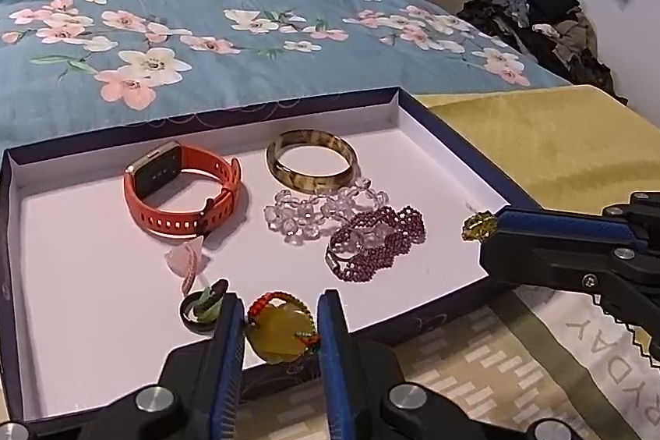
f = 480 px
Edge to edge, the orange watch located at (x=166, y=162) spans 7 centimeters.
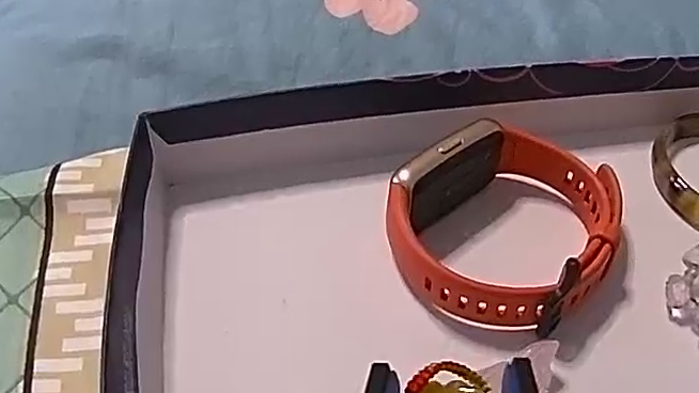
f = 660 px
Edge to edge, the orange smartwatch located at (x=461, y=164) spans 6 centimeters.
